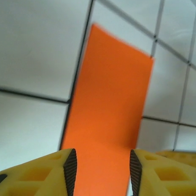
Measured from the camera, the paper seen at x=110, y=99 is 171mm away.
